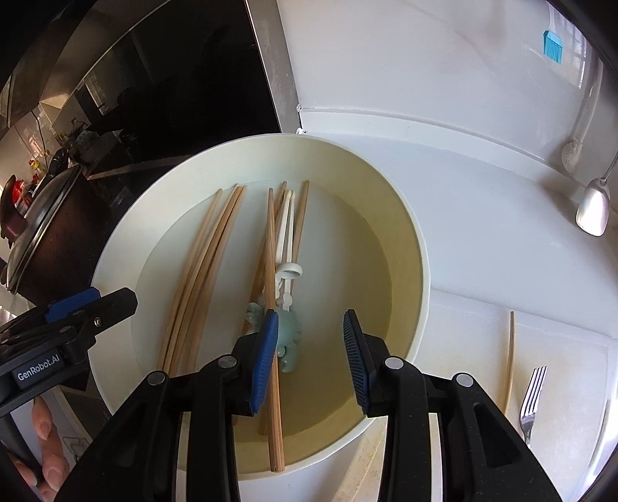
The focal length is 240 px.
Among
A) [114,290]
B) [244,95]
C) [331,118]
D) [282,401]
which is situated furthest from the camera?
[331,118]

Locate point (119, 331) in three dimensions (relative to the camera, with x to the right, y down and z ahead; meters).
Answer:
(-0.189, 0.067, 0.171)

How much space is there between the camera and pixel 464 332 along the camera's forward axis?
6.31 inches

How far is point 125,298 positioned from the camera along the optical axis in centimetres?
11.5

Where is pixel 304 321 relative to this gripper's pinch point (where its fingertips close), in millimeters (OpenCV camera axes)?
(-6, 7, 46)

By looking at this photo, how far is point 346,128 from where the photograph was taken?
324 millimetres

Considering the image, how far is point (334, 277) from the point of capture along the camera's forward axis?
189 mm

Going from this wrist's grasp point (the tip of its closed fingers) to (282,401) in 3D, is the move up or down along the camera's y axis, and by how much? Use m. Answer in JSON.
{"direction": "down", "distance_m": 0.061}

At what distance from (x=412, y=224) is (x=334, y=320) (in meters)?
0.088

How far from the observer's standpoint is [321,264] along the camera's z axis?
19.7 centimetres

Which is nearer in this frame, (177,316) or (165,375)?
(165,375)

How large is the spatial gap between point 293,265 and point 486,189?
0.906ft

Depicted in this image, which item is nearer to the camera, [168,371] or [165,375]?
[165,375]

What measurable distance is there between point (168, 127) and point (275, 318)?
0.406m

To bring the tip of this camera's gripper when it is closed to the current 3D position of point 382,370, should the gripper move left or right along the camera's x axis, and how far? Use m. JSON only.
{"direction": "right", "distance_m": 0.024}

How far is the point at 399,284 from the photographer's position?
159 millimetres

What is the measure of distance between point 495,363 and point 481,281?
0.081 meters

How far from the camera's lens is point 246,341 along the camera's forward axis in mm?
92

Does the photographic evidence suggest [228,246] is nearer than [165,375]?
No

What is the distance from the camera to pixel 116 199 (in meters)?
0.261

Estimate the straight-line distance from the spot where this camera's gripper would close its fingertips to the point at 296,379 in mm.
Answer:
53

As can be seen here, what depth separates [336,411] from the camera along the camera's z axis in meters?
0.138

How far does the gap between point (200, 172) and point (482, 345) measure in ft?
1.075

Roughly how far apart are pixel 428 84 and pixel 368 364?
34.3 cm

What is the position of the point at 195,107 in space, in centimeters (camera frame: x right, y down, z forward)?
(-17.3, -23.4, 27.0)

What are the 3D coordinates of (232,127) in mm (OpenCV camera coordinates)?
(-115, -200, 294)

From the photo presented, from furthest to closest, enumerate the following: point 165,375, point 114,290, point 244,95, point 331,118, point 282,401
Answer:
1. point 331,118
2. point 244,95
3. point 114,290
4. point 282,401
5. point 165,375
